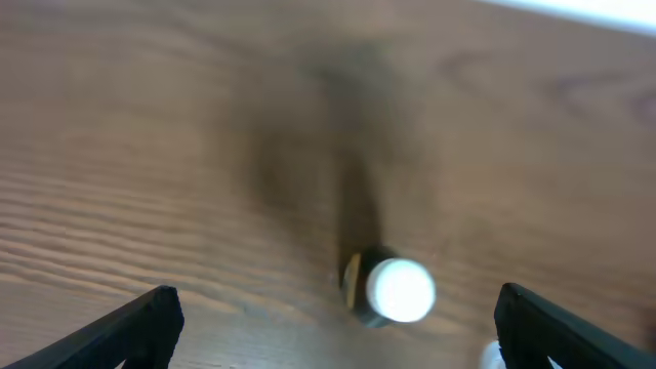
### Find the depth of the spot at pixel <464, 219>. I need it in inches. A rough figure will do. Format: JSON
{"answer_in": 11}

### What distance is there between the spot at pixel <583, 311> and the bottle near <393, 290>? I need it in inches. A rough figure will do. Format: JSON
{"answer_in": 9}

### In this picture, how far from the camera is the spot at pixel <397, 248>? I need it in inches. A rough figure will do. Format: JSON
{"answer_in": 11}

